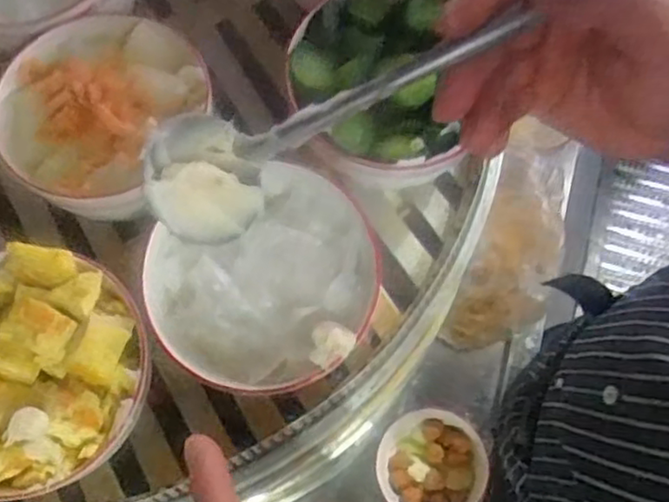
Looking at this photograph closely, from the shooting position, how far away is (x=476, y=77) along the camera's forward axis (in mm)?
275

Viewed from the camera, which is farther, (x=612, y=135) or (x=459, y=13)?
(x=612, y=135)

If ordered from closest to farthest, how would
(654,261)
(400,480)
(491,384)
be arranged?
(400,480) < (491,384) < (654,261)

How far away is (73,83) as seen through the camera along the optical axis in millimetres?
402

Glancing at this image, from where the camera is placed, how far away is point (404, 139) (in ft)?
1.34

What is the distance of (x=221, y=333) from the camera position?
38.8cm

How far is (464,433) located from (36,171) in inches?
23.72

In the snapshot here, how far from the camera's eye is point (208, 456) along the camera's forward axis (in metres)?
0.27

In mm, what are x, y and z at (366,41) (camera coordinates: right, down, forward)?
(19, -129, 421)

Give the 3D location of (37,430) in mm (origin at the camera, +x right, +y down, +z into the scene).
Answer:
(-146, 88, 337)

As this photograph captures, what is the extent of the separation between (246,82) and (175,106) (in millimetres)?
86

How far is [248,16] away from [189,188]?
0.29m

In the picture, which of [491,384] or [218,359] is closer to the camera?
[218,359]

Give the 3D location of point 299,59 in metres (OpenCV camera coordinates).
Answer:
(-0.021, -0.115, 0.412)

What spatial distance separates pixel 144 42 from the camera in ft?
1.40

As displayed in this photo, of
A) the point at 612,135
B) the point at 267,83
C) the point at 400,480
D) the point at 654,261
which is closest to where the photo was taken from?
the point at 612,135

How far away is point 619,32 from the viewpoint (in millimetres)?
258

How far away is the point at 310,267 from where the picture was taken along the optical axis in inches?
15.38

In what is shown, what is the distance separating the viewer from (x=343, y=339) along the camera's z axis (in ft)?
1.17

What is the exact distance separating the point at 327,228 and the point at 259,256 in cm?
4.8

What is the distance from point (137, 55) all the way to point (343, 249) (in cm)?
17.9

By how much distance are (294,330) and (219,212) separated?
116mm

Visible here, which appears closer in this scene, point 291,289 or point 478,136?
point 478,136
